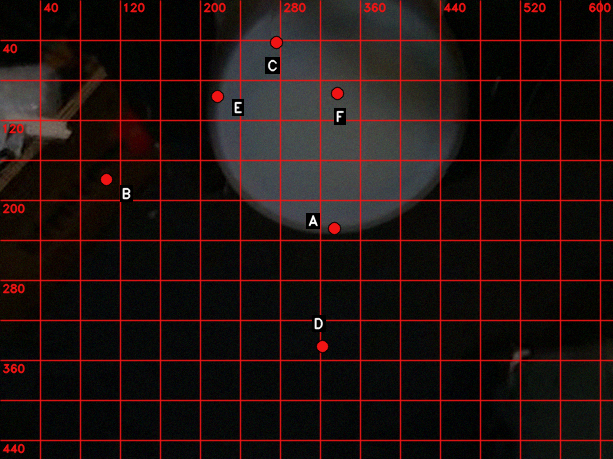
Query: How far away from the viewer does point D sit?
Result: About 38.8 centimetres.
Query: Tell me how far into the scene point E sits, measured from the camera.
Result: Roughly 7.7 centimetres from the viewpoint.
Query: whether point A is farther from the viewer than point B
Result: nope
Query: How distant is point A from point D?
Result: I get 30.8 centimetres.
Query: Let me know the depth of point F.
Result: The depth is 7.9 centimetres.
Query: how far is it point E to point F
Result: I get 1.6 centimetres.
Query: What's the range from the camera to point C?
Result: 7.5 centimetres from the camera.
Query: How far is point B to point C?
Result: approx 38.3 centimetres
